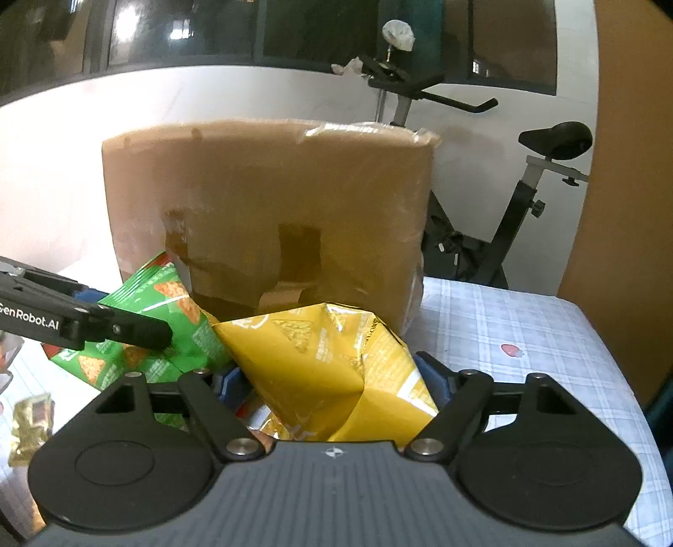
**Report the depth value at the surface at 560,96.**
That's 73 cm.

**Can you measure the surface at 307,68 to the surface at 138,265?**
I'd say 135 cm.

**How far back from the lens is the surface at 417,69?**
Roughly 130 cm from the viewpoint.

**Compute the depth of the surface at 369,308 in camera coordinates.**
Close to 20 cm.

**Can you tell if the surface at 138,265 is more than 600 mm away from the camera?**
No

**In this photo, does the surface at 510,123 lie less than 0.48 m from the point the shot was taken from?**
No

